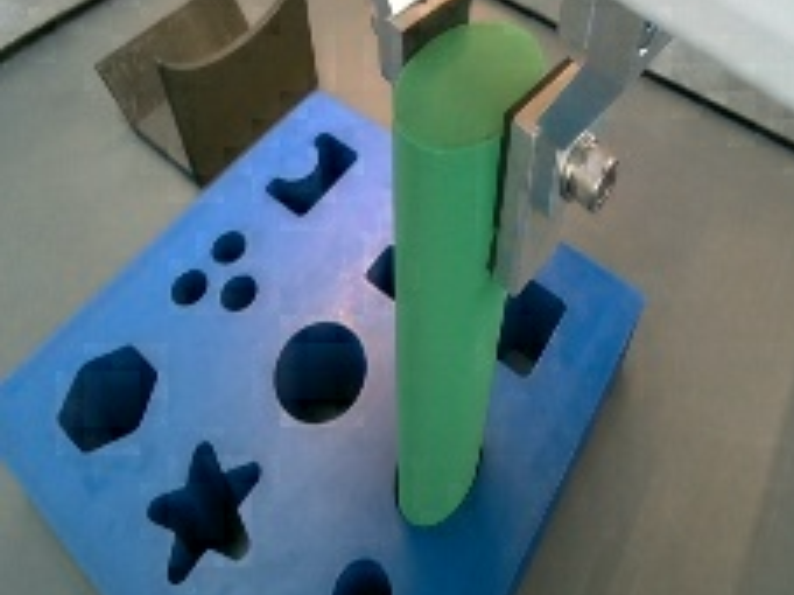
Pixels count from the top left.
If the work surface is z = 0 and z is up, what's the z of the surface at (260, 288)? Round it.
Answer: Roughly 2 in.
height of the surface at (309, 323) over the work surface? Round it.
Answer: Roughly 2 in.
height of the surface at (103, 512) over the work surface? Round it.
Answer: Roughly 2 in.
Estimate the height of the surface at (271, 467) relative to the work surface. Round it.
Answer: Roughly 2 in.
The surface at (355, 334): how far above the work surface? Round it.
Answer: Roughly 2 in.
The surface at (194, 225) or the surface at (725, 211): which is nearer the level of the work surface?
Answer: The surface at (725, 211).
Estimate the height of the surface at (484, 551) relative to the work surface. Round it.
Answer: Roughly 2 in.
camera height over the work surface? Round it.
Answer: Roughly 10 in.
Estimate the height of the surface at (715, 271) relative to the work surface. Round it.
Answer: Roughly 0 in.
